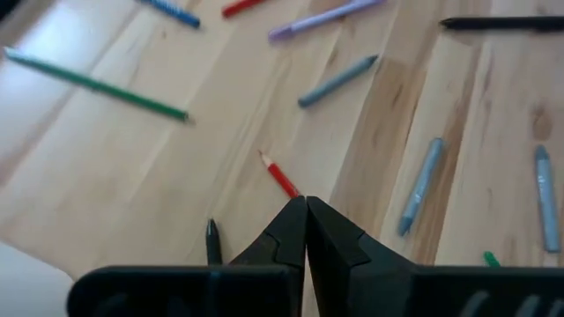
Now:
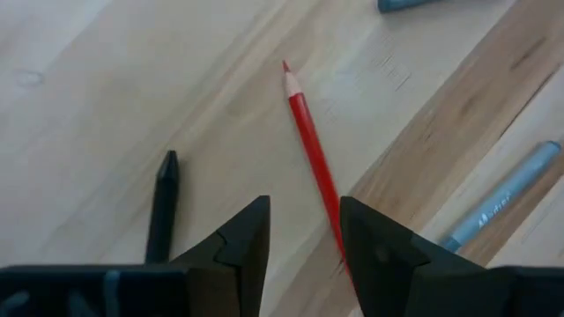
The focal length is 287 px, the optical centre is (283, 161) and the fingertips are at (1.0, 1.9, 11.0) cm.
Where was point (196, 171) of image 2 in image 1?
[227, 226]
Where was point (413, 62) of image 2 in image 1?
[331, 126]
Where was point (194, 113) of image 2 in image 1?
[218, 193]
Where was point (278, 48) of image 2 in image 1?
[253, 144]
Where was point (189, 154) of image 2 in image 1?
[221, 217]
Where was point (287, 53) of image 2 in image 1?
[259, 145]
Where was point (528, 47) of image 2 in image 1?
[396, 91]
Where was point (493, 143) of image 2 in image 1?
[403, 149]
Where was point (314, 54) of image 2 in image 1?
[273, 141]
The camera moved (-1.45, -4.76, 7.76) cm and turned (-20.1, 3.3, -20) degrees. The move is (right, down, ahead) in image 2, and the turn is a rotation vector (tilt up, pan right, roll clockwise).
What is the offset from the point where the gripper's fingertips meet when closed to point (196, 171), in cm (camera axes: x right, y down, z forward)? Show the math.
Same point in image 1: (227, 226)
Lens distortion: small
Without the rotation = (227, 226) rotated by (20.1, -3.3, 20) degrees = (209, 100)
Disparity in y = 100 − 171 = -71 px
Pixels from centre = 100 − 161 = -61 px
Depth = (focal length × move down − pixels from centre × move ahead) ÷ disparity = (287 × (-4.76) − (-61) × 7.76) ÷ (-71) = (-1366.12 − (-473.36)) ÷ (-71) = -892.76 ÷ (-71) = 12.6 cm
Right of the camera = (x − centre x) × depth ÷ focal length = (196 − 283) × 12.6 ÷ 287 = -3.8 cm
Down from the camera = (y − centre y) × depth ÷ focal length = (171 − 161) × 12.6 ÷ 287 = 0.4 cm
Offset = (right, down, depth) − fingertips = (-3.8, 0.4, 12.6) − (1.0, 1.9, 11.0) = (-4.8, -1.5, 1.6) cm
Would the fingertips close on that exact spot? no
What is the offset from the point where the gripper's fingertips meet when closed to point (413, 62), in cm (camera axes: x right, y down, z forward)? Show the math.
Same point in image 1: (331, 126)
Lens distortion: small
Without the rotation = (331, 126) rotated by (20.1, -3.3, 20) degrees = (347, 36)
Disparity in x = 347 − 413 = -66 px
Pixels from centre = 347 − 283 = 64 px
Depth = (focal length × move right − pixels from centre × move ahead) ÷ disparity = (287 × (-1.45) − 64 × 7.76) ÷ (-66) = (-416.15 − 496.64) ÷ (-66) = -912.79 ÷ (-66) = 13.8 cm
Right of the camera = (x − centre x) × depth ÷ focal length = (413 − 283) × 13.8 ÷ 287 = 6.3 cm
Down from the camera = (y − centre y) × depth ÷ focal length = (62 − 161) × 13.8 ÷ 287 = -4.8 cm
Offset = (right, down, depth) − fingertips = (6.3, -4.8, 13.8) − (1.0, 1.9, 11.0) = (5.3, -6.7, 2.8) cm
Would the fingertips close on that exact spot? no
